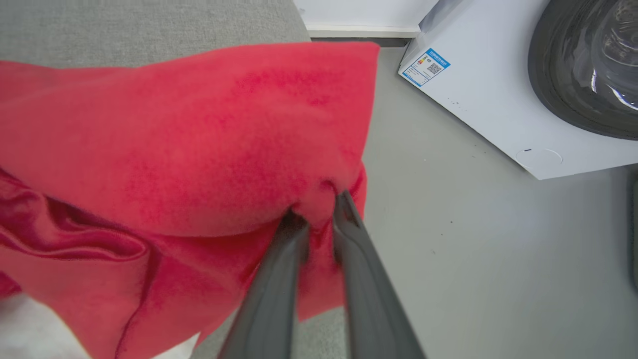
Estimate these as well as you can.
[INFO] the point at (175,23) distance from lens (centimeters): 17
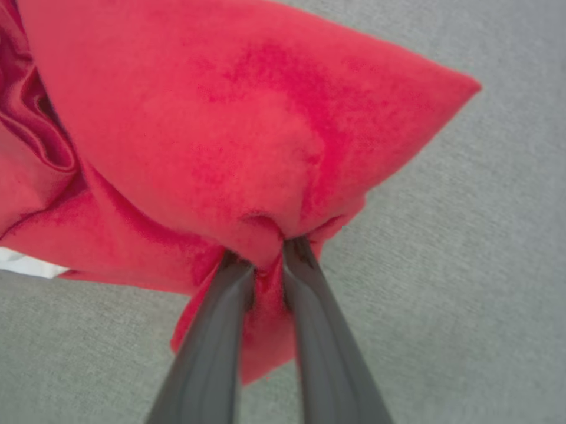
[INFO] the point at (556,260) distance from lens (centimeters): 18
